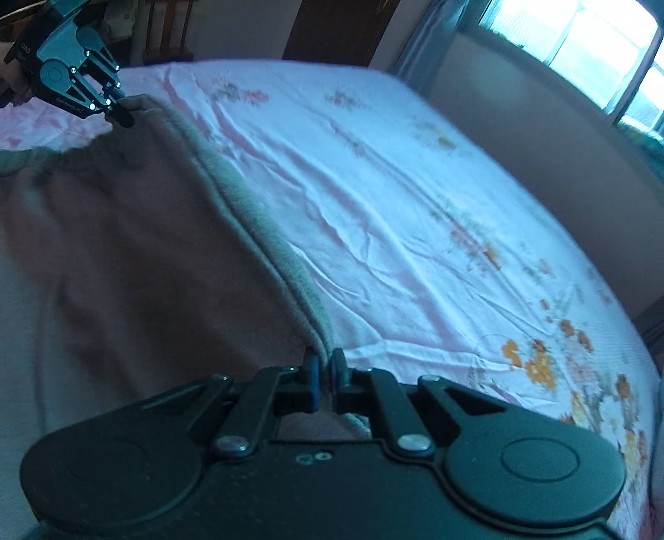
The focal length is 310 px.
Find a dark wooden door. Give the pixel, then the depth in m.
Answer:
(332, 29), 1.524 m

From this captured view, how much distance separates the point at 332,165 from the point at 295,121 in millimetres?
147

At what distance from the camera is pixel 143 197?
0.21 m

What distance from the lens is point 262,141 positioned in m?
0.43

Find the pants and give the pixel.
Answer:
(124, 232)

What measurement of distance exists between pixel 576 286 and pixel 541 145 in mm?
849

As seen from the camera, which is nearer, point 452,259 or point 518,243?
point 452,259

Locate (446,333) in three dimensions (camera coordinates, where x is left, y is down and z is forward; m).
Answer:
(-0.130, 0.056, 0.315)

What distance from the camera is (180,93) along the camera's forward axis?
0.45m

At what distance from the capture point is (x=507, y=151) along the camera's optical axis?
3.750 feet

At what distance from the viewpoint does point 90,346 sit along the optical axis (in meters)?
0.16

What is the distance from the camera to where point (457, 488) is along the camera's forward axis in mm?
42

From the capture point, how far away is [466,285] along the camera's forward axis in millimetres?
378

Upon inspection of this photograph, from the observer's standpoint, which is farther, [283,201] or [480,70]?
[480,70]

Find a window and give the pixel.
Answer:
(589,45)

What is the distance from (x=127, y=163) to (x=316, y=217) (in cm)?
21.8

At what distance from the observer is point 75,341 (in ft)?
0.52

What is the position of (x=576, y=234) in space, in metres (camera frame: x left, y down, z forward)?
(-1.103, -0.210, 1.025)

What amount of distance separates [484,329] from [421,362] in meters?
0.12

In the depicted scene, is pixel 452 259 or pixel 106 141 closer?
pixel 106 141
